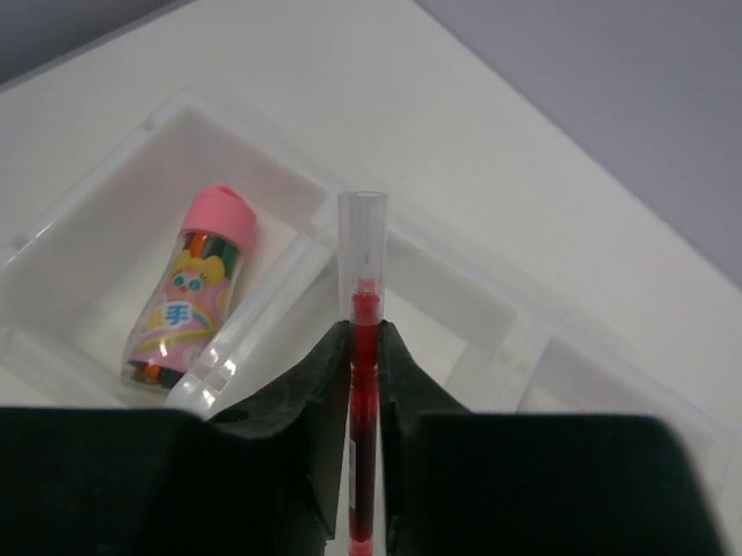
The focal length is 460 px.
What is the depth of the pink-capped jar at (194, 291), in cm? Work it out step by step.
Real size: about 12.1 cm
Edges: (151, 385), (239, 196)
Size in the image = sqrt((239 - 151)^2 + (385 - 196)^2) = 208 px
Depth = focal length * real size / size in the image = 460 * 12.1 / 208 = 26.8 cm
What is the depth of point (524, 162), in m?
0.378
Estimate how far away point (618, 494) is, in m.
0.031
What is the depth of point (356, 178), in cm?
34.8
